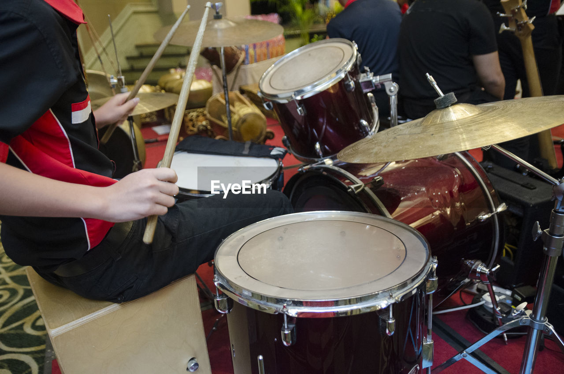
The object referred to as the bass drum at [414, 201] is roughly 0.53m long.
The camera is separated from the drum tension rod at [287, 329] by 1.06m.
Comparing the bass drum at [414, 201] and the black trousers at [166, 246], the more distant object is the bass drum.
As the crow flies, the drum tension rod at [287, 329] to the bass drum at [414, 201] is 0.56m.
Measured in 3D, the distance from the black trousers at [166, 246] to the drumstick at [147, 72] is 0.40m.
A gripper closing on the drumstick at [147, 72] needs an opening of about 0.01m.
